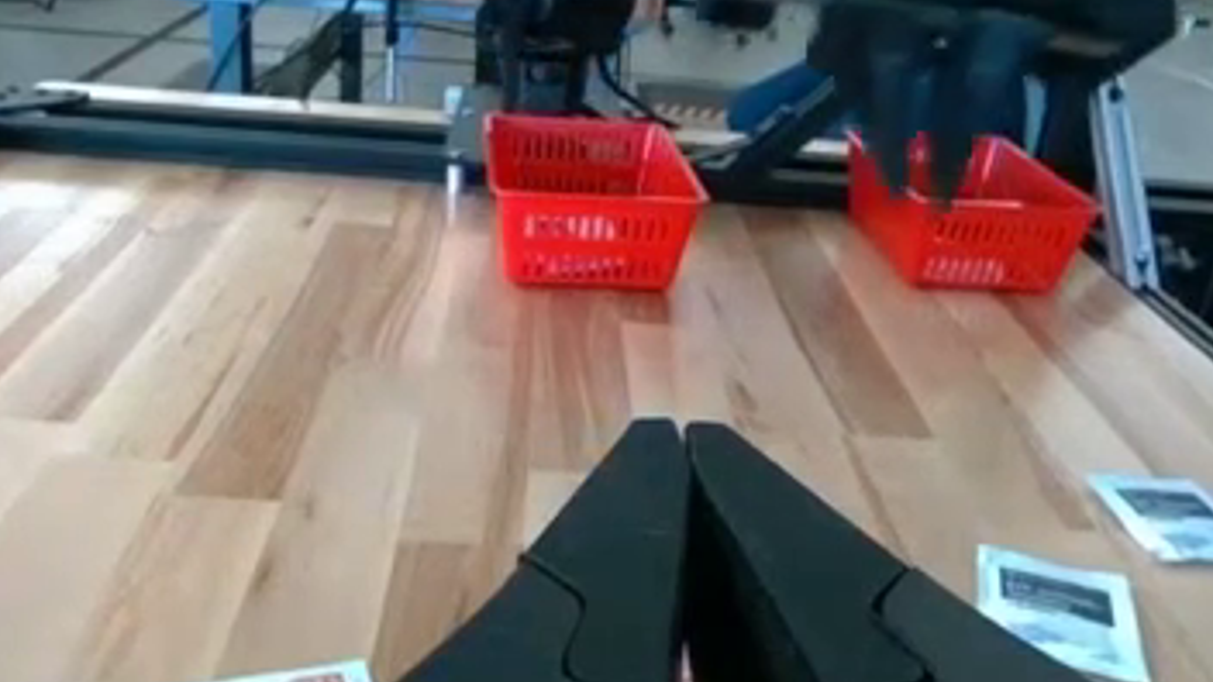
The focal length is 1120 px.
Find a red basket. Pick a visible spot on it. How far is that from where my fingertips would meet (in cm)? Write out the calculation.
Where the fingertips would meet: at (696, 490), depth ≈ 11.0 cm
Red basket: at (994, 242), depth ≈ 63.7 cm
Ahead = object depth - fingertip depth = 63.7 - 11.0 = 52.7 cm
Right of the fingertips ≈ 21.9 cm
Down from the fingertips ≈ -4.9 cm
Total distance = sqrt(ahead^2 + right^2 + down^2) = sqrt(52.7^2 + 21.9^2 + (-4.9)^2) = 57.3 cm
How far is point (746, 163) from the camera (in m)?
0.761
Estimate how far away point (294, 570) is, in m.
0.375
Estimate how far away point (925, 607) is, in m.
0.069
